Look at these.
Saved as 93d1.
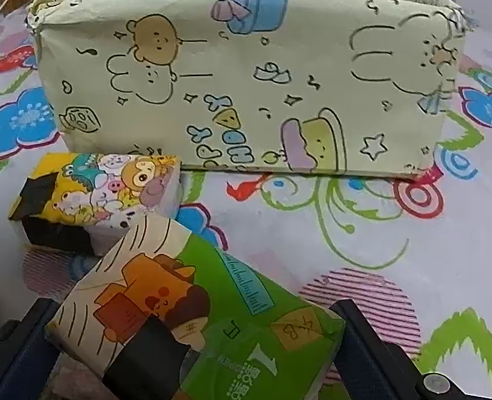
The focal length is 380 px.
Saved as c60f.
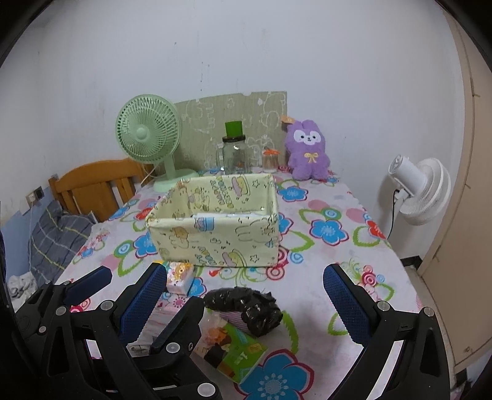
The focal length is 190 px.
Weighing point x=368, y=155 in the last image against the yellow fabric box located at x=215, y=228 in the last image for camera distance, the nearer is the yellow fabric box located at x=215, y=228 in the last image.
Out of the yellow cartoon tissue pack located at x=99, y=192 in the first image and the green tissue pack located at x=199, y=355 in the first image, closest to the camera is the green tissue pack.
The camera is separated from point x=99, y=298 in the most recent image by 9 inches.
